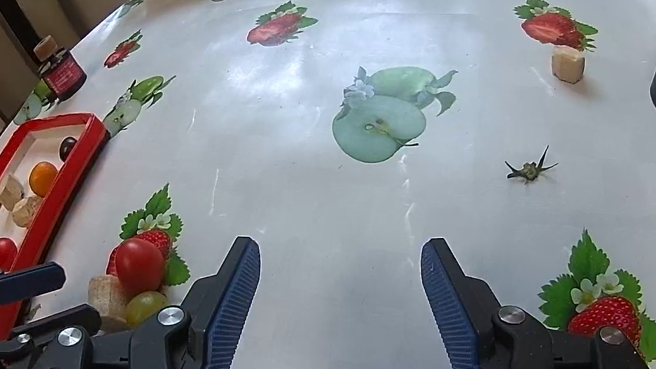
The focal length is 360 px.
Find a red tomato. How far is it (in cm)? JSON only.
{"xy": [140, 263], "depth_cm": 17.6}
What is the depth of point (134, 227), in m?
0.225
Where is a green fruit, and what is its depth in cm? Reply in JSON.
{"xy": [382, 124], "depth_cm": 23.4}
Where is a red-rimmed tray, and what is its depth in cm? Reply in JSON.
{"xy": [91, 135], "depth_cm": 28.0}
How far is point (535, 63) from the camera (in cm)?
23.9
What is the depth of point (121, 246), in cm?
18.3
